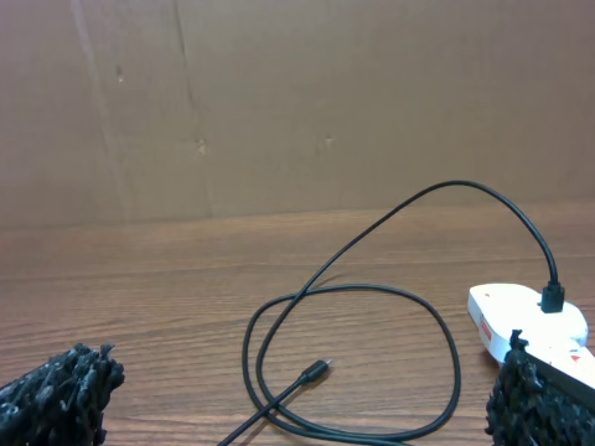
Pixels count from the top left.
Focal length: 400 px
What's the length of the vector from the surface at 148,414 to the surface at 78,161?
A. 118mm
B. 233mm
C. 462mm
C
Which is the more distant of the surface at 78,161 and the surface at 299,21?
A. the surface at 299,21
B. the surface at 78,161
B
From this vantage point, how far off is the surface at 148,414?
A. 164mm
B. 590mm
C. 311mm
D. 1117mm
C
So how far away from us is the surface at 108,129 in this picture?
A. 185mm
B. 335mm
C. 606mm
C
The surface at 203,109 and the surface at 423,406: which of them is farther from the lens?
A. the surface at 423,406
B. the surface at 203,109
B
At what distance from the camera does the surface at 345,112 appear?
A. 571mm
B. 257mm
C. 852mm
D. 383mm
A
